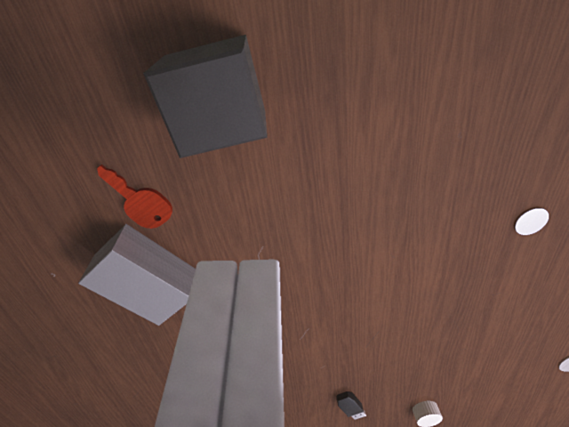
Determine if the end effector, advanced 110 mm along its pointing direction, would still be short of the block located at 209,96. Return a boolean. false
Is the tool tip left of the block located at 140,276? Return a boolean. false
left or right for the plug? right
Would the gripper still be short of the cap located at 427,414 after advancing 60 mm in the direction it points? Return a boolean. true
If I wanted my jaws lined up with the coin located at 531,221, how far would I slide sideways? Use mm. right 167
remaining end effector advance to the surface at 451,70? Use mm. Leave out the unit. 99
